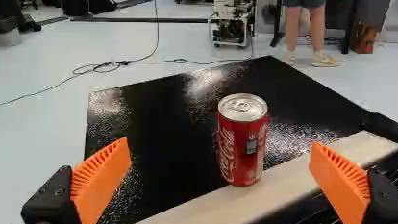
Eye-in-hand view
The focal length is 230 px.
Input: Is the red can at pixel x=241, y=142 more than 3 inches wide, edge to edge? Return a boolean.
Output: False
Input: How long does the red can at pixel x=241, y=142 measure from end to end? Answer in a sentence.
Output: The maximum extent of the red can at pixel x=241, y=142 is roughly 4.4 inches.
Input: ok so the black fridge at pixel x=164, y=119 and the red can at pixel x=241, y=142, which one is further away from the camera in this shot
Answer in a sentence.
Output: Of the black fridge at pixel x=164, y=119 and the red can at pixel x=241, y=142, the more remote from the camera is the black fridge.
